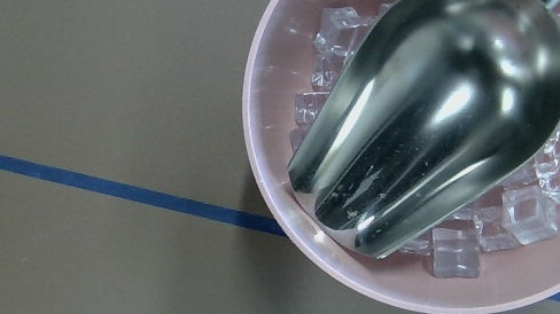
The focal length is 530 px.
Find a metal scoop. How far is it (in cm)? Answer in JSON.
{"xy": [453, 91], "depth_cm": 25.3}
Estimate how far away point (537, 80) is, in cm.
24.2
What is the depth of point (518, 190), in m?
0.289
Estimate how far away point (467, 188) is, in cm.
26.3
